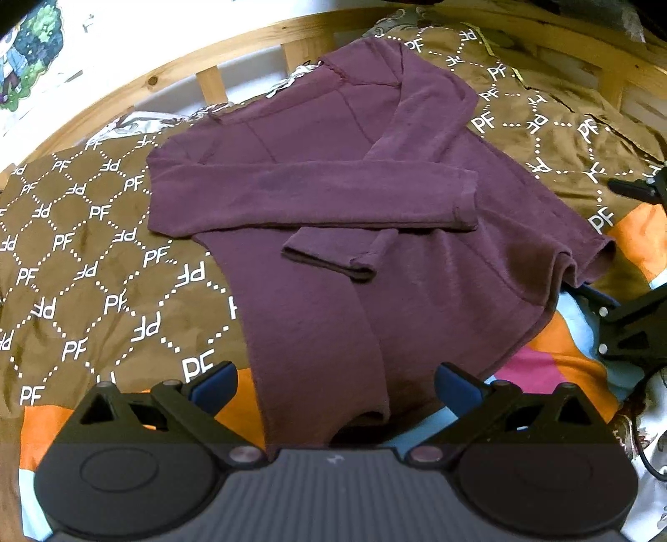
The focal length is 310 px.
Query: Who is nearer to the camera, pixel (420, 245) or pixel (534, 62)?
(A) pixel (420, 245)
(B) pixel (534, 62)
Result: (A)
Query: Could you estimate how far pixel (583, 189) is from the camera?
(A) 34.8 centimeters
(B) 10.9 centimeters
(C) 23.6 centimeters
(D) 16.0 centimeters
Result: (C)
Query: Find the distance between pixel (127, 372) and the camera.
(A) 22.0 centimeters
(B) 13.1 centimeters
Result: (A)
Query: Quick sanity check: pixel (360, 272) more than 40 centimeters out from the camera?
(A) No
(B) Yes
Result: (A)
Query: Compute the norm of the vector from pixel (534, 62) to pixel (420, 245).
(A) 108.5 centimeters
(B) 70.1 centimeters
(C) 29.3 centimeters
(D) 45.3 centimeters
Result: (D)
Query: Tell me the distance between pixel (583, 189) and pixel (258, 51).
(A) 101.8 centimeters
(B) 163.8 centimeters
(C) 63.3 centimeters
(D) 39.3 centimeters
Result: (C)
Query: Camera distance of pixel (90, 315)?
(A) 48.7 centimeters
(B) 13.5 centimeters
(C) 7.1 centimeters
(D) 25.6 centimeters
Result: (D)
